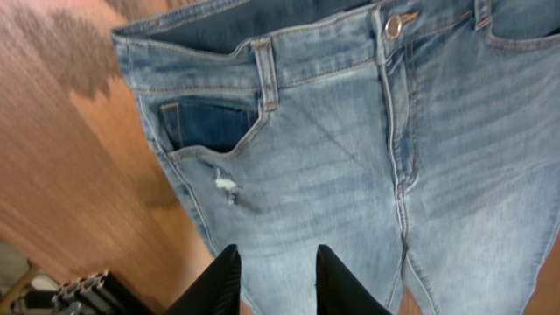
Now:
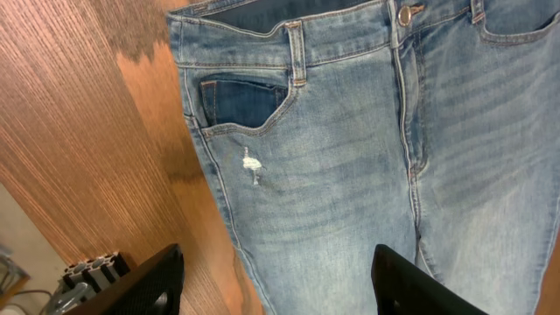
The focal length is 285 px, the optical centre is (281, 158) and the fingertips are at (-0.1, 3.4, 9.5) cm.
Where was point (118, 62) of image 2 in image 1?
[72, 101]
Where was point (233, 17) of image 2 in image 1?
[190, 33]
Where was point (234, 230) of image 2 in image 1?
[212, 245]
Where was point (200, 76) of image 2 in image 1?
[157, 102]
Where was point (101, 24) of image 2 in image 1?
[45, 63]
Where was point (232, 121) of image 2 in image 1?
[200, 143]
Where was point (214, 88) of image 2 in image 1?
[177, 111]
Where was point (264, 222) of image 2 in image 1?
[243, 238]
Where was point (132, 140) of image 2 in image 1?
[103, 174]
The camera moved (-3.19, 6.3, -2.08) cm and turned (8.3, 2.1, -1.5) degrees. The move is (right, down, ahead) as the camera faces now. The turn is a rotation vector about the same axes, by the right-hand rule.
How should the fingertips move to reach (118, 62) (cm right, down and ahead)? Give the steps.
Match in image 1: (72, 101)
Lens distortion: small
Without the rotation = (72, 101) rotated by (-8.3, -2.1, 1.5) degrees = (61, 136)
Parallax in y = 136 - 62 = 74 px
Pixels from centre = 136 - 158 = -22 px
Depth = (focal length · move down - pixels from centre · move ahead) / parallax = (285 · 6.3 - (-22) · (-2.08)) / 74 = (1795.5 - 45.76) / 74 = 1749.74 / 74 = 23.6 cm
Right of the camera ≈ -13.7 cm
Down from the camera ≈ -8.0 cm
Offset = (right, down, depth) - fingertips = (-13.7, -8.0, 23.6) - (-0.1, 3.4, 9.5) = (-13.6, -11.4, 14.1) cm
Between the fingers? no
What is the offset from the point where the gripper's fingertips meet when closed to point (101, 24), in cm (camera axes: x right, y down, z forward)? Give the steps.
Match in image 1: (45, 63)
Lens distortion: small
Without the rotation = (45, 63) rotated by (-8.3, -2.1, 1.5) degrees = (39, 99)
Parallax in y = 99 - 24 = 75 px
Pixels from centre = 99 - 158 = -59 px
Depth = (focal length · move down - pixels from centre · move ahead) / parallax = (285 · 6.3 - (-59) · (-2.08)) / 75 = (1795.5 - 122.72) / 75 = 1672.78 / 75 = 22.3 cm
Right of the camera ≈ -14.3 cm
Down from the camera ≈ -10.6 cm
Offset = (right, down, depth) - fingertips = (-14.3, -10.6, 22.3) - (-0.1, 3.4, 9.5) = (-14.2, -14.0, 12.8) cm
Between the fingers? no
